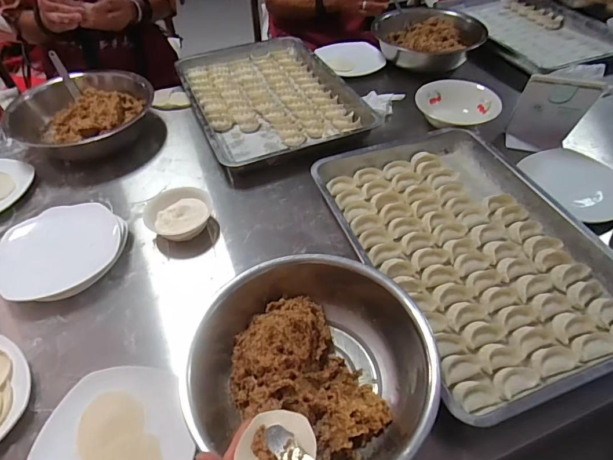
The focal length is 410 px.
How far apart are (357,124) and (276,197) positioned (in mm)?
262

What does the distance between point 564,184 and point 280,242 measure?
575mm

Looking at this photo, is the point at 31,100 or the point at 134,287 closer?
the point at 134,287

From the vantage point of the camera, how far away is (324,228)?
0.69 meters

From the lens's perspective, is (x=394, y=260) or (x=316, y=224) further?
(x=316, y=224)

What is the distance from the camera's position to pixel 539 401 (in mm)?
449

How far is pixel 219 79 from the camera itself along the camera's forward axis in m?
1.00

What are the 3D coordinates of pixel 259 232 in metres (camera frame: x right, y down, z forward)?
(-0.080, 0.003, 0.686)

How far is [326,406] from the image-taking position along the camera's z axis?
17.67 inches

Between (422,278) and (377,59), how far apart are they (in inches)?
26.36

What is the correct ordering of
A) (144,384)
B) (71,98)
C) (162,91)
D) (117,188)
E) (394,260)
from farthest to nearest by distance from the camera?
(162,91) > (71,98) > (117,188) > (394,260) > (144,384)

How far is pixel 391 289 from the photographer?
0.51m

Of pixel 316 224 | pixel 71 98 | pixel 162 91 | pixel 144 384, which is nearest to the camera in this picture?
pixel 144 384

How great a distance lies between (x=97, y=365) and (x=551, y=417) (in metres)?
0.56

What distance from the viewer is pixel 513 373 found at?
490 millimetres

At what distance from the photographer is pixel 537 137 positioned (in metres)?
0.82

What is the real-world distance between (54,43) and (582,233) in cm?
121.8

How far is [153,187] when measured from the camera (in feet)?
2.53

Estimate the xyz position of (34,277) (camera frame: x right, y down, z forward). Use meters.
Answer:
(-0.396, 0.069, 0.594)

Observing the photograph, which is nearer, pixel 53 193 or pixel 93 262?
pixel 93 262

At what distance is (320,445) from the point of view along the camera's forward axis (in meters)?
0.43

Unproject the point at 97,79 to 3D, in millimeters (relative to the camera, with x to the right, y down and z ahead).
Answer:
(-443, -318, 861)

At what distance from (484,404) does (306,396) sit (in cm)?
21.2
